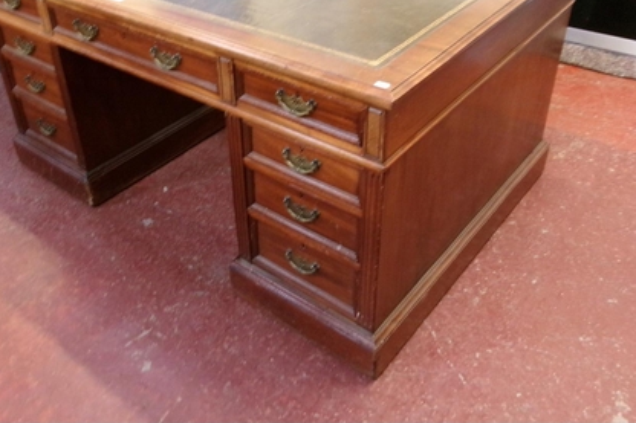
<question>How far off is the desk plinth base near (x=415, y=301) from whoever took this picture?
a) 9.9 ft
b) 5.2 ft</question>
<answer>a) 9.9 ft</answer>
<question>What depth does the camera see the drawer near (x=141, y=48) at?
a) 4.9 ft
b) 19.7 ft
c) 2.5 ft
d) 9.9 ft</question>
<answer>d) 9.9 ft</answer>
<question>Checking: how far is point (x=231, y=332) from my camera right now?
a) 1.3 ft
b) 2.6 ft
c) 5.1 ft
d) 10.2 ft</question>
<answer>d) 10.2 ft</answer>
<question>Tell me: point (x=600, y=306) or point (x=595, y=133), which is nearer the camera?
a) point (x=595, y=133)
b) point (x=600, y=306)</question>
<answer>b) point (x=600, y=306)</answer>
